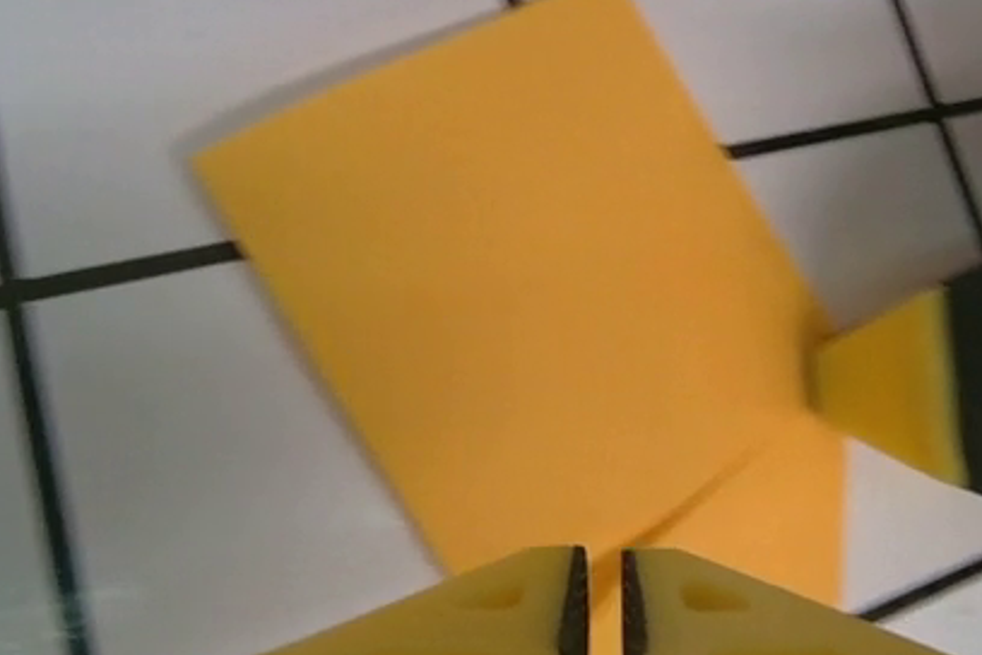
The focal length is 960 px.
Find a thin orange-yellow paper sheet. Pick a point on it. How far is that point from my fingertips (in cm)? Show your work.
Where the fingertips would meet: pixel (606, 591), depth: about 9.4 cm
Thin orange-yellow paper sheet: pixel (513, 251), depth: about 18.5 cm
Ahead = object depth - fingertip depth = 18.5 - 9.4 = 9.1 cm
Right of the fingertips: about -1.7 cm
Down from the fingertips: about -3.3 cm
Straight-line distance = sqrt(ahead^2 + right^2 + down^2) = sqrt(9.1^2 + (-1.7)^2 + (-3.3)^2) = 9.8 cm
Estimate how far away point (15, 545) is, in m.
0.146
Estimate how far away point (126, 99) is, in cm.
16.8
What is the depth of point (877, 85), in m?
0.228
